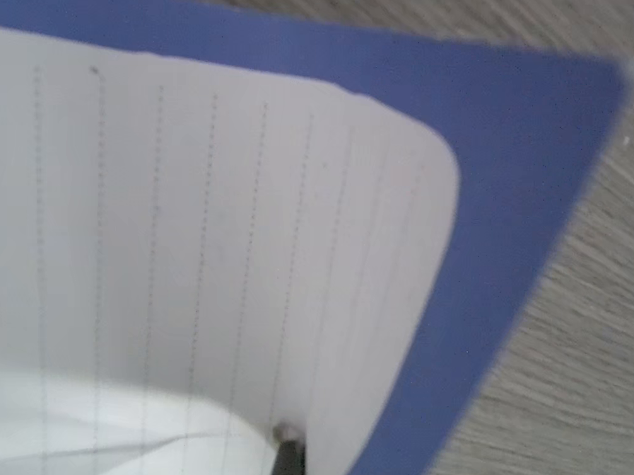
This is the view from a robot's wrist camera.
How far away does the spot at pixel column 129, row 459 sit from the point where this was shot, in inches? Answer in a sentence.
The depth of the spot at pixel column 129, row 459 is 4 inches.
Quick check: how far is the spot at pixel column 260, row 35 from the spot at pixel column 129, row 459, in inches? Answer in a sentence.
distance from the spot at pixel column 260, row 35 to the spot at pixel column 129, row 459 is roughly 3 inches
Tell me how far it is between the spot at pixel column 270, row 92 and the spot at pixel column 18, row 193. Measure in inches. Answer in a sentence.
The estimated distance from the spot at pixel column 18, row 193 to the spot at pixel column 270, row 92 is 2 inches.
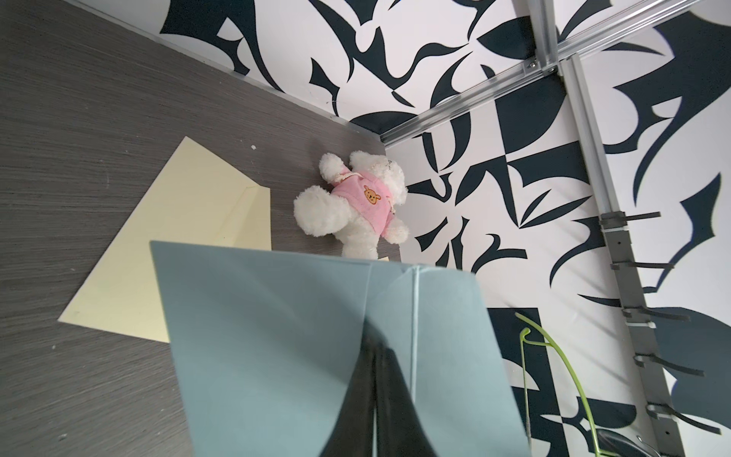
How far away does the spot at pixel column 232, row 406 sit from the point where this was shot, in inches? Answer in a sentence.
The depth of the spot at pixel column 232, row 406 is 5 inches.
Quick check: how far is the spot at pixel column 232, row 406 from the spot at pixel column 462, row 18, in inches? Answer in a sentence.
distance from the spot at pixel column 232, row 406 to the spot at pixel column 462, row 18 is roughly 22 inches
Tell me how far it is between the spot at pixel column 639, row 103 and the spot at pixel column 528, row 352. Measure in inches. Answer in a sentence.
The estimated distance from the spot at pixel column 528, row 352 to the spot at pixel column 639, row 103 is 20 inches.
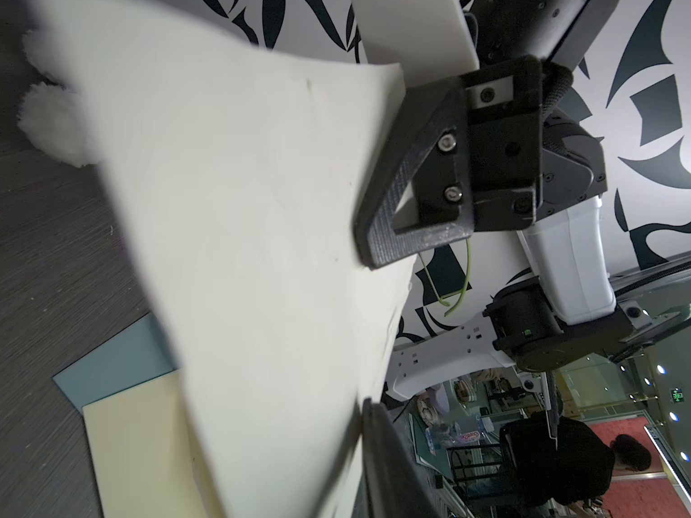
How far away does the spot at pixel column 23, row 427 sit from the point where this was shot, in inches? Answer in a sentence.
The depth of the spot at pixel column 23, row 427 is 10 inches.
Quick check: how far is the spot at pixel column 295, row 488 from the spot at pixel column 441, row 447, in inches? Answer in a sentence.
distance from the spot at pixel column 295, row 488 to the spot at pixel column 441, row 447 is roughly 42 inches
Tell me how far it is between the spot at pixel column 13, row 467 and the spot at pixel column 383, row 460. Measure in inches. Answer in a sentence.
The estimated distance from the spot at pixel column 383, row 460 to the spot at pixel column 13, row 467 is 13 inches.
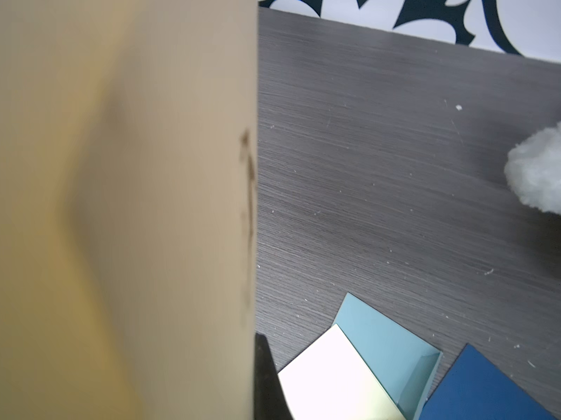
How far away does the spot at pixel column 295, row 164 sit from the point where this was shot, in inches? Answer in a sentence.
The depth of the spot at pixel column 295, row 164 is 13 inches.
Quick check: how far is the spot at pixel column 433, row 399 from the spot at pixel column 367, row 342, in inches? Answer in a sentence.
distance from the spot at pixel column 433, row 399 to the spot at pixel column 367, row 342 is roughly 3 inches
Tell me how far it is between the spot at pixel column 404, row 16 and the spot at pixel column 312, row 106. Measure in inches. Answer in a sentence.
The estimated distance from the spot at pixel column 312, row 106 to the spot at pixel column 404, row 16 is 8 inches.
